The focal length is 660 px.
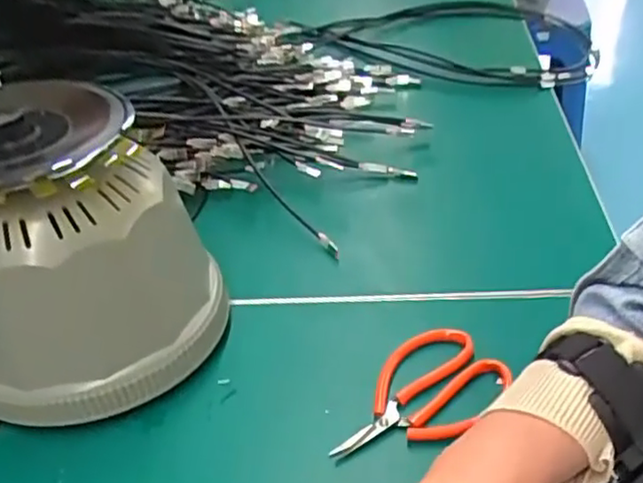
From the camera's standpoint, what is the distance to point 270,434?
374mm

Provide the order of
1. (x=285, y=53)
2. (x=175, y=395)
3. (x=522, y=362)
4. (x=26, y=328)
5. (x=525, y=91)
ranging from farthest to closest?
(x=285, y=53) > (x=525, y=91) > (x=522, y=362) > (x=175, y=395) > (x=26, y=328)

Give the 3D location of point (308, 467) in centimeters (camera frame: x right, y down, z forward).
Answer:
(-0.7, 12.5, 35.3)

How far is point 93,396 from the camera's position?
374mm

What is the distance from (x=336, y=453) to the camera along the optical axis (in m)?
0.35

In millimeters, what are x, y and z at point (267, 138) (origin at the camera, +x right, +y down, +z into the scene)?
(-42, -82, 578)

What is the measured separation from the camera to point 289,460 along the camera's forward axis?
0.36m

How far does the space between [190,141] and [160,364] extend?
25.4 cm

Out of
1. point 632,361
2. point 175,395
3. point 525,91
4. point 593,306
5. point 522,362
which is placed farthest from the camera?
point 525,91

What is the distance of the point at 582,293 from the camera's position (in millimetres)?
329

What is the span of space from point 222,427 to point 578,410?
20.3 cm

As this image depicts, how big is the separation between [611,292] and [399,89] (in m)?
0.46

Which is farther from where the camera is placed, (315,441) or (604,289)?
(315,441)

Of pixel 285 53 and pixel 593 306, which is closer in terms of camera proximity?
pixel 593 306

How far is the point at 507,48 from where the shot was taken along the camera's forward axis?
38.79 inches

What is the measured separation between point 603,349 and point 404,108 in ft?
1.49

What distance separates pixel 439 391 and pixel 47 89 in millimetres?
275

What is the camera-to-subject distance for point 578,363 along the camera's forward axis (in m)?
0.29

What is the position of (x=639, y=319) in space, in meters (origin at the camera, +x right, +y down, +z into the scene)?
(0.147, 0.035, 0.286)

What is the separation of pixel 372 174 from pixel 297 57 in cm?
24.9

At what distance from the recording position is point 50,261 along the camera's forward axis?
34.1 centimetres

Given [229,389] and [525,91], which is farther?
[525,91]

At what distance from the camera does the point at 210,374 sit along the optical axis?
0.41 meters
